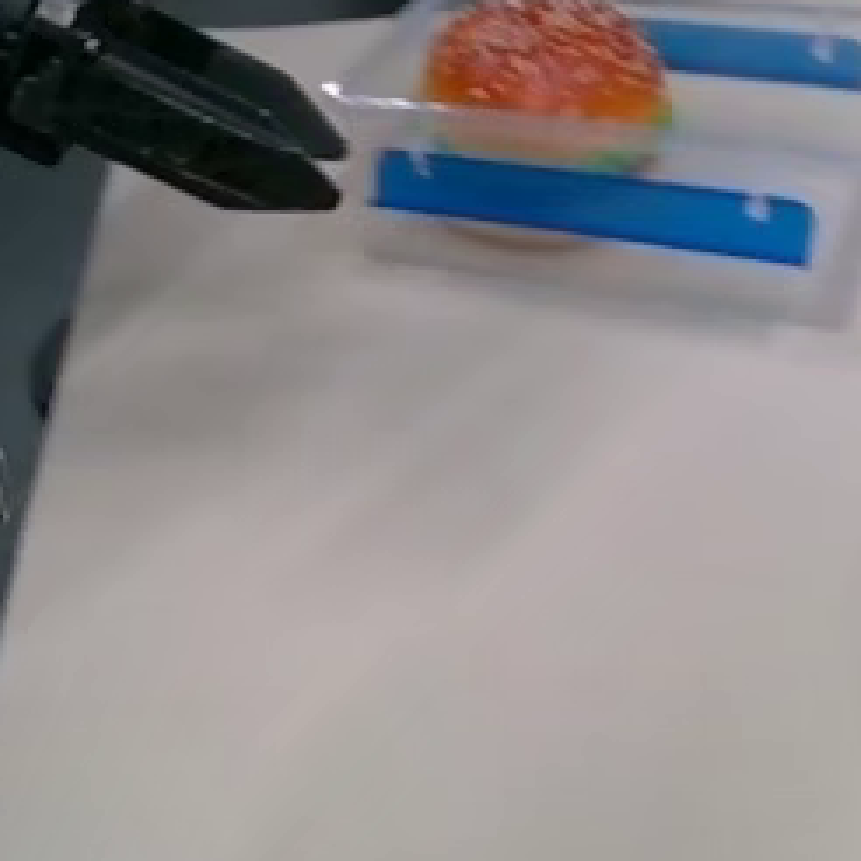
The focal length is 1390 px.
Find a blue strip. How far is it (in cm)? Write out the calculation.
Location: (435, 183)
Endpoints: (380, 174), (816, 236)
Size in pixels = √((816 - 380)² + (236 - 174)²) = 440 px
Real size ≈ 14.2 cm
Depth = focal length × real size / size in pixels = 1390 × 14.2 / 440 = 44.9 cm
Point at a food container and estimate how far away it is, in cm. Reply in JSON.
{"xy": [754, 201], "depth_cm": 42.4}
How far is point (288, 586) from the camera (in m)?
0.36
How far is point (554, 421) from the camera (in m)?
0.42
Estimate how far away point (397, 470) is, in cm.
40.1
